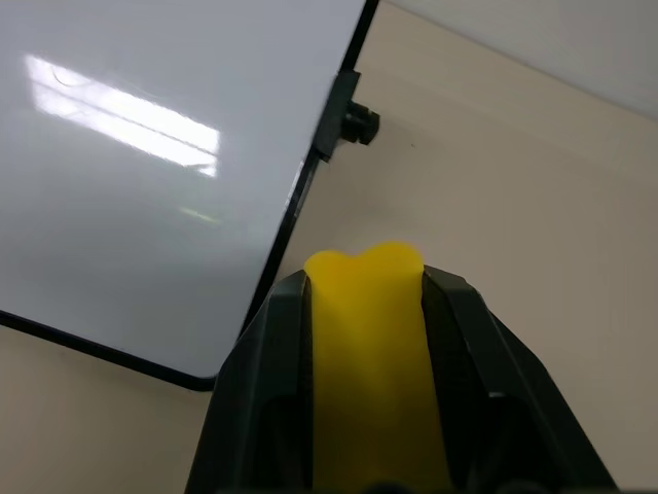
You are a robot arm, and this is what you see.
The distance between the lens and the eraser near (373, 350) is 9 centimeters.
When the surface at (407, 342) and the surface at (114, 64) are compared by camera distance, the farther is the surface at (114, 64).
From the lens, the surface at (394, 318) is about 9 centimeters away.
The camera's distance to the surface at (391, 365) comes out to 8 centimeters.
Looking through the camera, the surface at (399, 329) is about 9 centimeters away.
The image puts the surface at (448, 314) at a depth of 7 centimeters.
